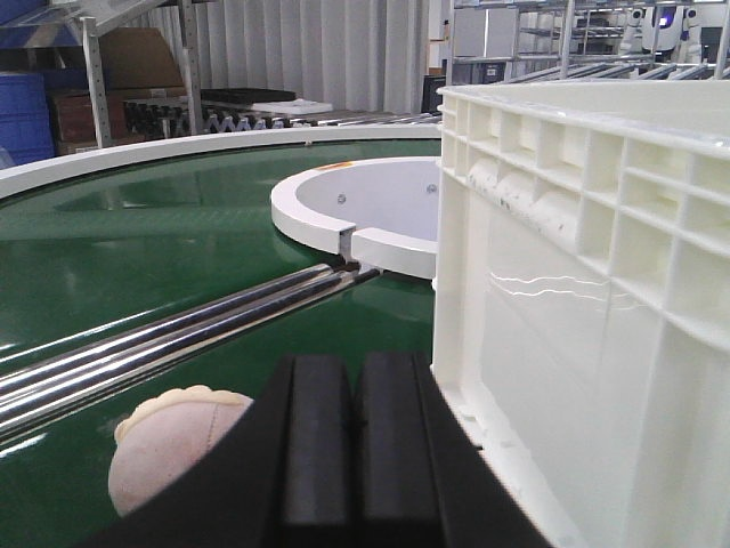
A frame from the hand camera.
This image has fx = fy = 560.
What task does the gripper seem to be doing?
It seems to be reaching toward or moving past a soft pinkish item beside a white plastic bin on a green surface.
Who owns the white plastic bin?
I can't tell who owns it from the photo.
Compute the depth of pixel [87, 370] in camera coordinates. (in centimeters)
47.7 cm
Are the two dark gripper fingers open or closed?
Closed or nearly closed
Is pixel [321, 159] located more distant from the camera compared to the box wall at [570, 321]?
Yes
